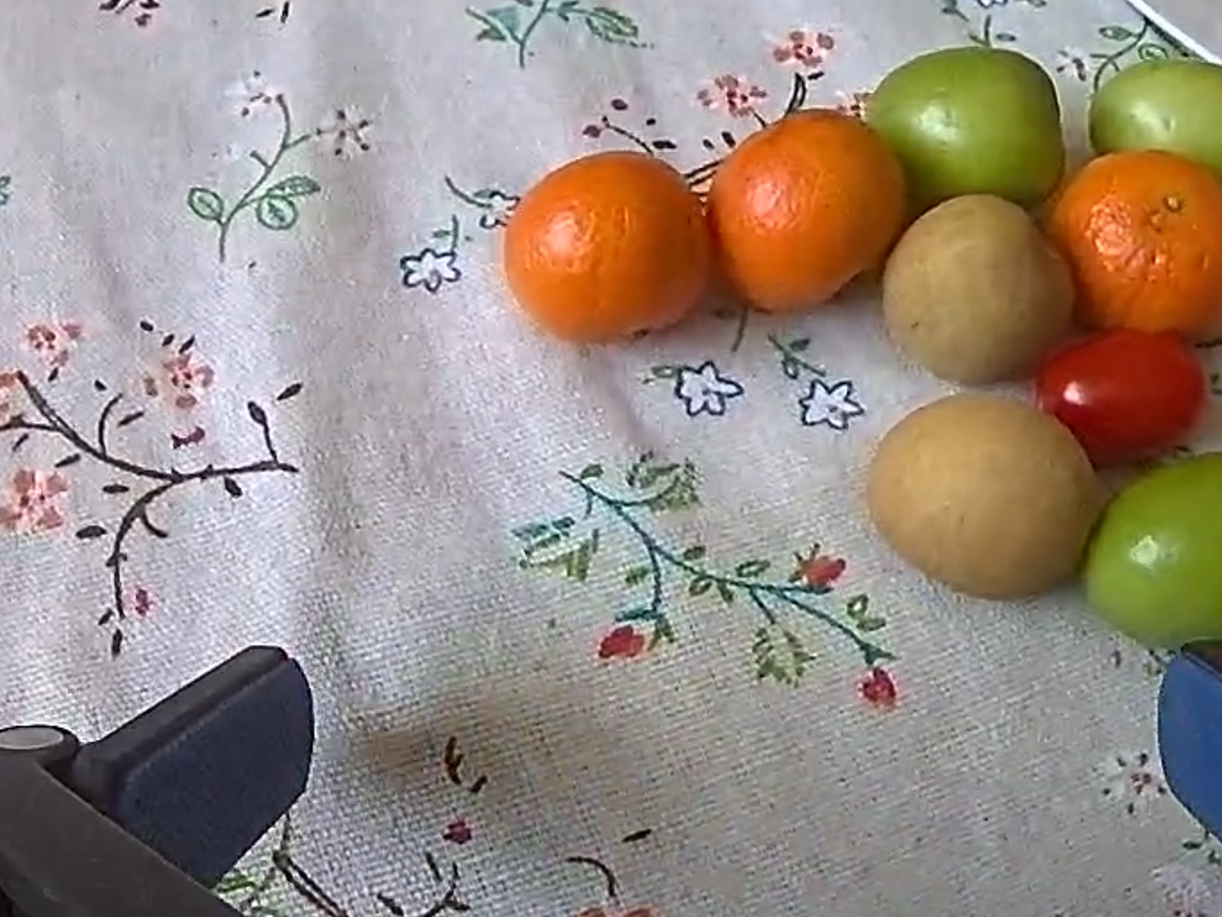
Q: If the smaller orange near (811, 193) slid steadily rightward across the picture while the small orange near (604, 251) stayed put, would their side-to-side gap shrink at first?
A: no
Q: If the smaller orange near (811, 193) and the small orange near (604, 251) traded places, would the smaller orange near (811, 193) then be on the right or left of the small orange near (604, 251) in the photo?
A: left
